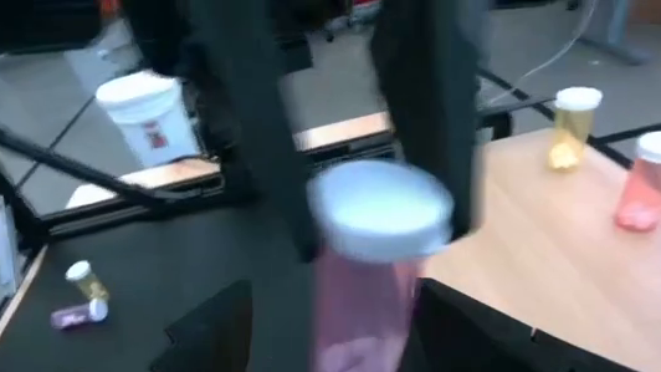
Direction check: does moving the pink medicine bottle @ (369,297) to the yellow bottle @ (572,126) mean going left or right in the image?

right

Should the gripper go up or down in the frame to retreat from the yellow bottle @ (572,126)?

down

The yellow bottle @ (572,126) is where the pink medicine bottle @ (369,297) needs to go. Does it have to move closer to the camera or farther from the camera?

farther

For reaching the yellow bottle @ (572,126), does the pink medicine bottle @ (369,297) go up or down in the picture?

up

